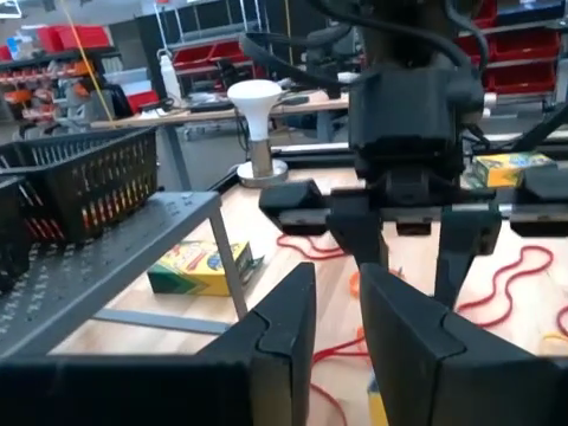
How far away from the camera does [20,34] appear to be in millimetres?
2706

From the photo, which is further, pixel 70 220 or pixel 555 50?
pixel 555 50

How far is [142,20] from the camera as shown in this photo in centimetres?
469.8

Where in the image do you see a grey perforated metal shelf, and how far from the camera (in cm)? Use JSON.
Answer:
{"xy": [77, 278], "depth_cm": 20.7}

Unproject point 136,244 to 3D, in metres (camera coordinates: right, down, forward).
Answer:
(-0.088, 0.019, 0.235)

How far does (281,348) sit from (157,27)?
5.43 meters

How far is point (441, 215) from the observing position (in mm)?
197

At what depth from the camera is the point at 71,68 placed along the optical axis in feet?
8.36

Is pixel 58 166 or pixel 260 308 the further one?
pixel 58 166

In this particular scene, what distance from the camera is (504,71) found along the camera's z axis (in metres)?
3.52

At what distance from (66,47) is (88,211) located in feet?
9.30

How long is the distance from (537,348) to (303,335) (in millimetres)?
289

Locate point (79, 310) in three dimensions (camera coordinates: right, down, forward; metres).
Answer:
(-0.097, 0.047, 0.187)

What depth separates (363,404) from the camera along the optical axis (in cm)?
26.0

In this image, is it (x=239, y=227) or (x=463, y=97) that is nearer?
(x=463, y=97)

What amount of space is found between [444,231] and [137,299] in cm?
35.0

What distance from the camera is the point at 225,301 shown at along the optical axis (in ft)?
1.32

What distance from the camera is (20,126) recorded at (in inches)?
118.93
